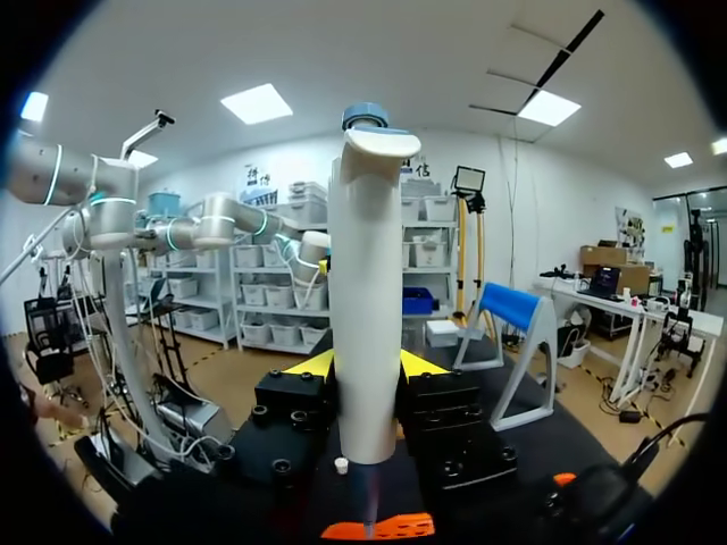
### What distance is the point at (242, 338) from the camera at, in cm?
239.4 centimeters.

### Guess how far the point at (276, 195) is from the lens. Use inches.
It's 109.2 inches away.

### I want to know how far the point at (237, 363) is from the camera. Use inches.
The camera is 80.6 inches from the point at (237, 363).

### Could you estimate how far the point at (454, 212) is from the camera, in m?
Close to 2.095 meters.

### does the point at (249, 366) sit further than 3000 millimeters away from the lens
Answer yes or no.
no

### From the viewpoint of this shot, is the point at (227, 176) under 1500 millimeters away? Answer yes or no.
no

